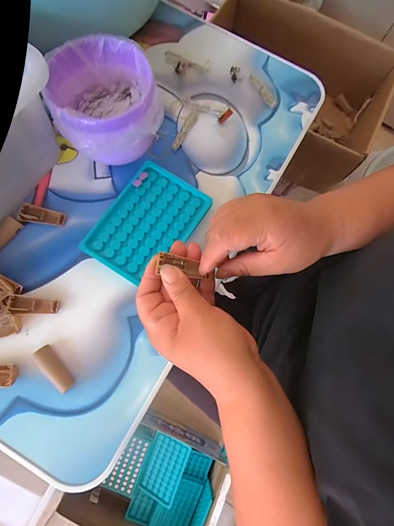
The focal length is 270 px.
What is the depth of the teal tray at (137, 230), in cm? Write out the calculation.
Edge pixels: (184, 180), (113, 270)
Actual size ≈ 13.2 cm
Apparent size = √((184 - 113)² + (270 - 180)²) = 115 px
Distance = focal length · actual size / apparent size = 270 · 13.2 / 115 = 31.0 cm
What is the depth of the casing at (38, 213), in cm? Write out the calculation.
Edge pixels: (17, 212), (66, 217)
Actual size ≈ 5.7 cm
Apparent size = √((66 - 17)² + (217 - 212)²) = 49 px
Distance = focal length · actual size / apparent size = 270 · 5.7 / 49 = 31.4 cm
